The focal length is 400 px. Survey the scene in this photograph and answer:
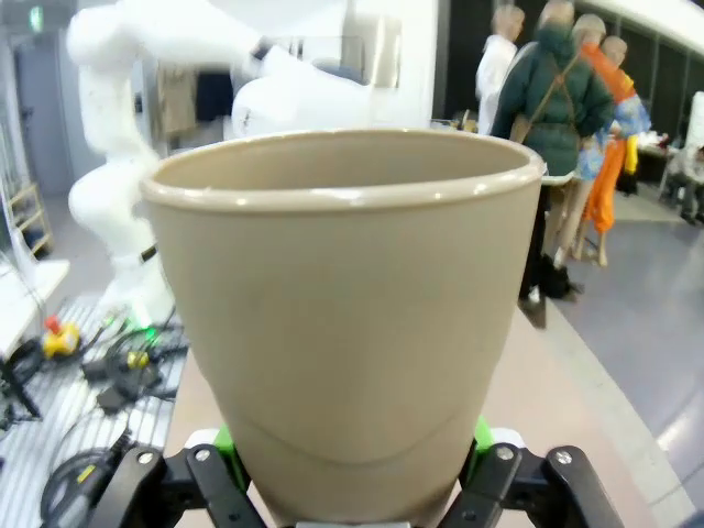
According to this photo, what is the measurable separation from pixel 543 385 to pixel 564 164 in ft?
4.914

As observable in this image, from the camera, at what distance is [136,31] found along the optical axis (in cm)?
45.9

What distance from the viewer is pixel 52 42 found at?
2829 millimetres

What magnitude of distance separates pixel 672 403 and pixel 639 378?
0.236m

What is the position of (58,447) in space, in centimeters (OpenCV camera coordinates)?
(-54.5, 31.1, 55.0)

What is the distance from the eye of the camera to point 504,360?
596 mm

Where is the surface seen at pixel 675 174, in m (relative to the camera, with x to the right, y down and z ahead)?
(4.094, -1.333, 3.758)

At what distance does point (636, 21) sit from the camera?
10.873ft

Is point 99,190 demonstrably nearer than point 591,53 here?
Yes

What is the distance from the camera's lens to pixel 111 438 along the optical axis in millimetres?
590

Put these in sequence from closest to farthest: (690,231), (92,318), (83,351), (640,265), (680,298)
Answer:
1. (83,351)
2. (92,318)
3. (680,298)
4. (640,265)
5. (690,231)

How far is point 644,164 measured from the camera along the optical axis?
4266mm

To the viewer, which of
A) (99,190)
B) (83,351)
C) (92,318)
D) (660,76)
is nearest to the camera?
(99,190)

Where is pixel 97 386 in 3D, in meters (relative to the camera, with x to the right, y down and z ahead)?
(-0.525, 0.220, 0.684)

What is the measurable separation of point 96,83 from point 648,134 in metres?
5.591

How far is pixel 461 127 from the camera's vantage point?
3048 mm

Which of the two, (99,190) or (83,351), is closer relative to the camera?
(99,190)

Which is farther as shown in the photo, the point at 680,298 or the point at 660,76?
the point at 660,76

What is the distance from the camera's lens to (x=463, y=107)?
13.064 feet

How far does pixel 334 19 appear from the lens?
3.304m

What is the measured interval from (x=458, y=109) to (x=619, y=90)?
2.610 m

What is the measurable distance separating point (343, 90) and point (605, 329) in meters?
2.199

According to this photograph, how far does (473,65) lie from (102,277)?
13.297ft
